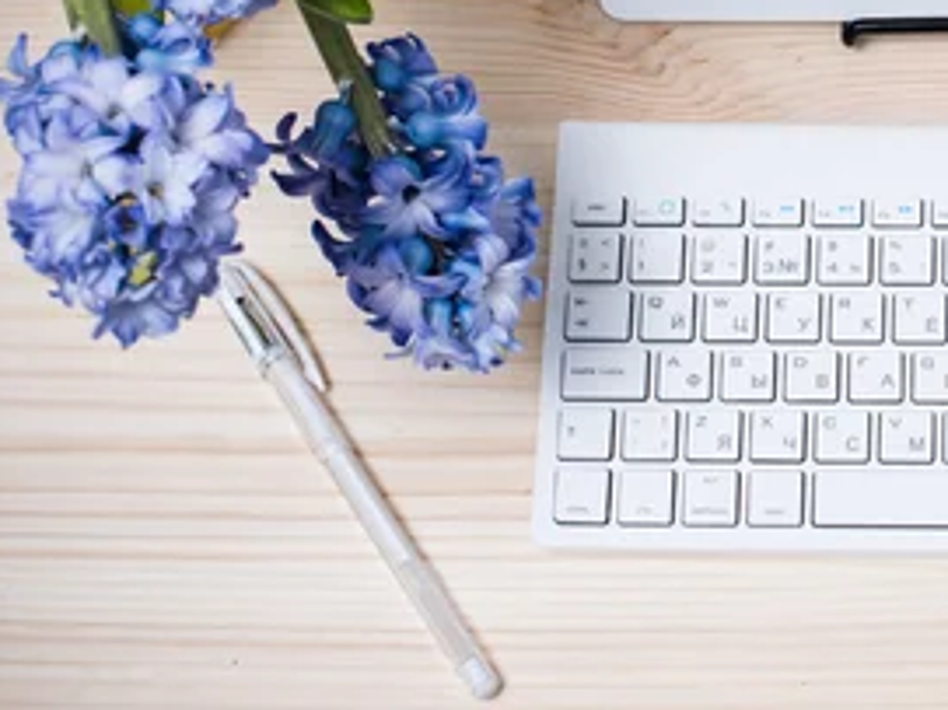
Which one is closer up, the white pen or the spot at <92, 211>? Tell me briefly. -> Pretty sure it's the spot at <92, 211>.
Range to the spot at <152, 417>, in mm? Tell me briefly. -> It's about 1001mm away.
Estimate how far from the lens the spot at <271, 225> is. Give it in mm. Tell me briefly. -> It's 1032mm away.
